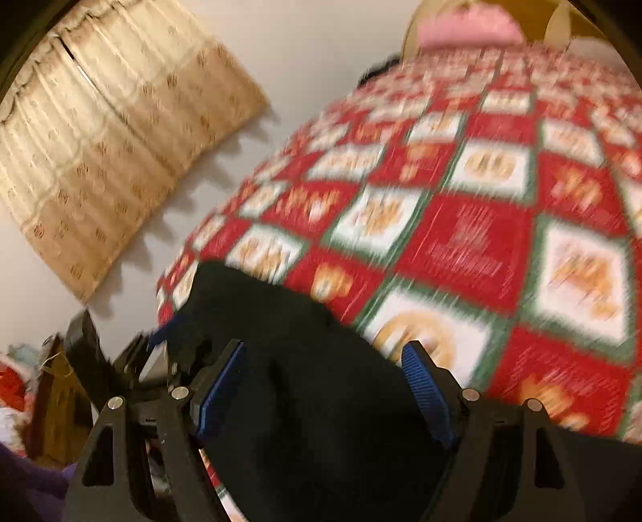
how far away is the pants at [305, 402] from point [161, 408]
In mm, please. 95 mm
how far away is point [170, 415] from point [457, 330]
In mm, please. 142 mm
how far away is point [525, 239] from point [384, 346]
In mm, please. 123 mm
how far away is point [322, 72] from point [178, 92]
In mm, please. 1041 mm
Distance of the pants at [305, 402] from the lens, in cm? 14.1 cm
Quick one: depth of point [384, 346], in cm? 14.2 cm
